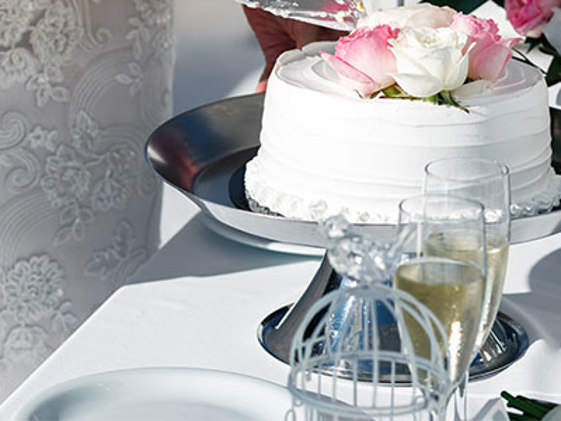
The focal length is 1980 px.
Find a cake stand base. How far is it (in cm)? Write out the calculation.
Position in the image: (481, 365)
Edge pixels: (257, 331), (526, 348)
Size in pixels = √((526 − 257)² + (348 − 331)²) = 270 px
True size ≈ 21.1 cm
Depth = focal length × true size / size in pixels = 1980 × 21.1 / 270 = 154.7 cm
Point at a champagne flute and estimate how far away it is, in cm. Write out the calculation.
Position in the image: (495, 214)
Edge pixels: (467, 159), (487, 338)
Size in pixels = √((487 − 467)² + (338 − 159)²) = 180 px
True size ≈ 12.5 cm
Depth = focal length × true size / size in pixels = 1980 × 12.5 / 180 = 137.5 cm
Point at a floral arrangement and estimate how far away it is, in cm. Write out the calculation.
Position in the image: (421, 55)
Edge pixels: (324, 58), (511, 52)
Size in pixels = √((511 − 324)² + (58 − 52)²) = 187 px
True size ≈ 14.7 cm
Depth = focal length × true size / size in pixels = 1980 × 14.7 / 187 = 155.6 cm
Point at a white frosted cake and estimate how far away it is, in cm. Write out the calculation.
Position in the image: (391, 139)
Edge pixels: (260, 148), (549, 134)
Size in pixels = √((549 − 260)² + (148 − 134)²) = 289 px
True size ≈ 23.0 cm
Depth = focal length × true size / size in pixels = 1980 × 23.0 / 289 = 157.6 cm
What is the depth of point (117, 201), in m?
2.105
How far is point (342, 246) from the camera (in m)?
1.238
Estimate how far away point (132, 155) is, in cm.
210.7
